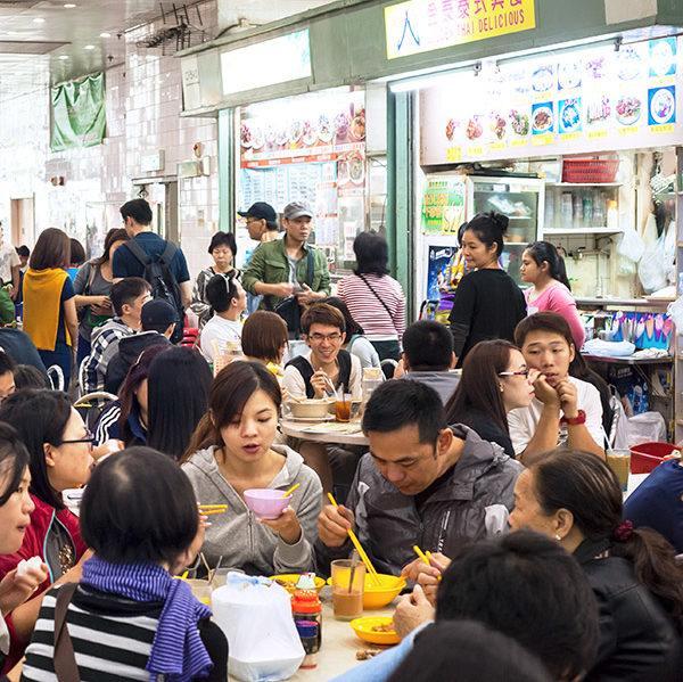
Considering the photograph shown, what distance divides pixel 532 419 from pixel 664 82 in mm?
3698

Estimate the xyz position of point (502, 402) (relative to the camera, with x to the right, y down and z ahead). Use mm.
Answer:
(698, 266, 4492)

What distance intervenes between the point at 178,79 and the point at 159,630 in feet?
40.6

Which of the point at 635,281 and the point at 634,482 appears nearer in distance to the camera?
the point at 634,482

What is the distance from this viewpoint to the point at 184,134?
13672mm

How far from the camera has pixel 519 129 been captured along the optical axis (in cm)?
879

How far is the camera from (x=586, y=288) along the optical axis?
410 inches

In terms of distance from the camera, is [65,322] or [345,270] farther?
[345,270]

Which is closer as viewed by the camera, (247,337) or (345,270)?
(247,337)

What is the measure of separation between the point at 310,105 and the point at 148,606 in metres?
9.05

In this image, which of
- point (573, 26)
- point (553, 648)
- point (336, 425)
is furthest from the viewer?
point (573, 26)

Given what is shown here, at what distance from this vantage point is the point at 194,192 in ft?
44.3

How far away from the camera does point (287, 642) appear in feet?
8.47

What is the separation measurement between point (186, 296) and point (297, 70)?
2830 millimetres

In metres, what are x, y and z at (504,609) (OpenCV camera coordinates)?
(0.24, 0.40, 1.53)

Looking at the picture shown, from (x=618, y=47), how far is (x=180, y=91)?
25.9 feet

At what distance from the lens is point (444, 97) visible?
30.6 ft

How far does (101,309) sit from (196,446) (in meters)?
4.98

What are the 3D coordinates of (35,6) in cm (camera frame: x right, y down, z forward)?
(-381, -417, 1291)

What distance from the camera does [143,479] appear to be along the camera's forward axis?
7.45ft

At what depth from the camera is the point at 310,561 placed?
11.3 ft

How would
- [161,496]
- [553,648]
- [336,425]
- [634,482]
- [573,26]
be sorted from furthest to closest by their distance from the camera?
[573,26]
[336,425]
[634,482]
[161,496]
[553,648]

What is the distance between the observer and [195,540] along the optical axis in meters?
2.39
